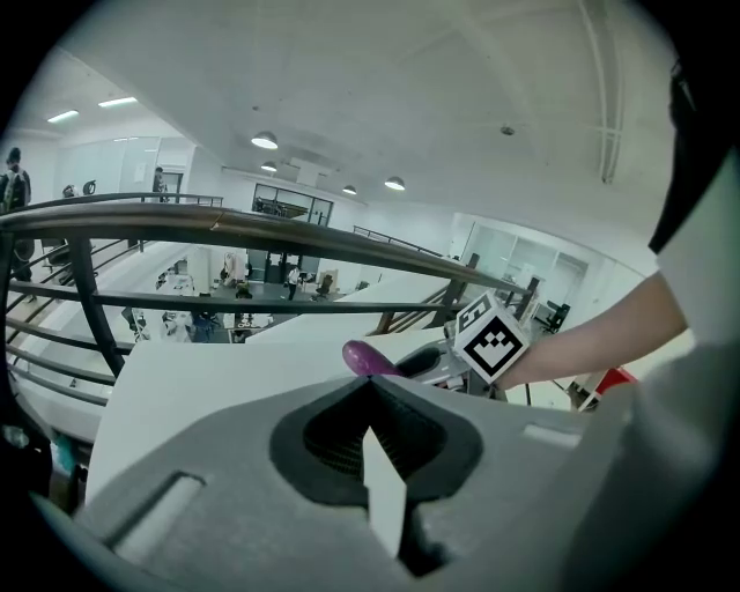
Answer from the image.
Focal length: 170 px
1. Where in the image can you see the eggplant? (Use "missing" if it's out of view.)
x=368, y=359
2. Could you estimate how far the spot at pixel x=323, y=354 is from the camera in m? Leave out the unit.
0.39
